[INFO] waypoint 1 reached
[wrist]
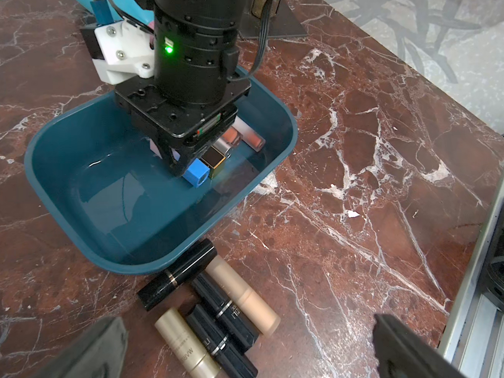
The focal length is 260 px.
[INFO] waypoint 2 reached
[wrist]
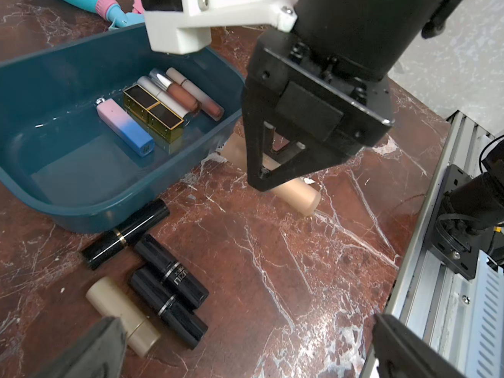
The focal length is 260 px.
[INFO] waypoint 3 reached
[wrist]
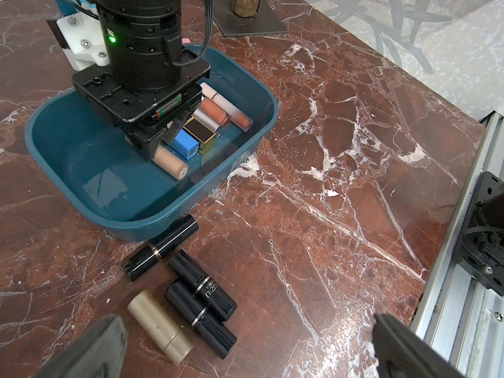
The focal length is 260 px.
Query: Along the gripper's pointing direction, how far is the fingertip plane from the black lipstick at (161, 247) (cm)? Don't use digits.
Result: Fourteen centimetres
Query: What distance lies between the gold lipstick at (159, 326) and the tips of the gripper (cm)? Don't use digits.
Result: Sixteen centimetres
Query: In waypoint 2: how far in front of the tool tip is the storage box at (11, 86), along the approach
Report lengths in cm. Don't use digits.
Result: Eighteen centimetres
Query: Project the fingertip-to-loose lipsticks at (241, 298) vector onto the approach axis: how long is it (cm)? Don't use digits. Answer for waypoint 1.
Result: Eleven centimetres
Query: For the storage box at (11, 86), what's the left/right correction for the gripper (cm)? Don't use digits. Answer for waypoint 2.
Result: Left by twenty-one centimetres
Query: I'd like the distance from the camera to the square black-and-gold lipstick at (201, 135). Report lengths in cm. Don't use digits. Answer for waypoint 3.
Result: Thirty-two centimetres
